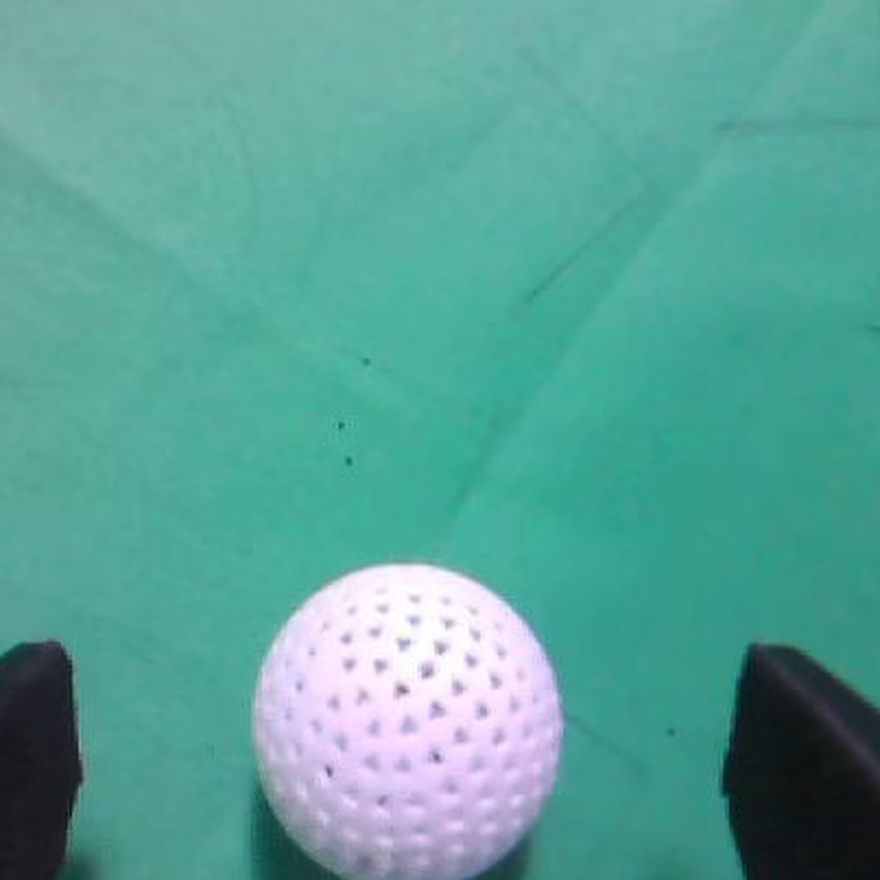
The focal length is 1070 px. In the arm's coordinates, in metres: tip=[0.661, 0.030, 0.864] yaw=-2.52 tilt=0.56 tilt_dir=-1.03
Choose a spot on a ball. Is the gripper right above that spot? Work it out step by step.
Ball: pixel (411, 726)
Going straight down, the gripper lands at: (412, 725)
Error right in the image ≈ 0.000 m
Error up in the image ≈ 0.000 m
Image right, in the arm's axes = (cos(yaw), sin(yaw)) = (cos(-2.52), sin(-2.52)) = (-0.813, -0.582)
Image up, in the arm's axes = (-sin(yaw), cos(yaw)) = (0.582, -0.813)
Move = error right × image right + error up × image up = 0.000 × (-0.813, -0.582) + 0.000 × (0.582, -0.813) = (0.000, 0.000) m
New position = tip + move = (0.661, 0.030) + (0.000, 0.000) = (0.661, 0.030) m
Length of the move = √(0.000² + 0.000²) = 0.000 m
Lined up (within 0.02 m)? 0.000 < 0.02, so yes
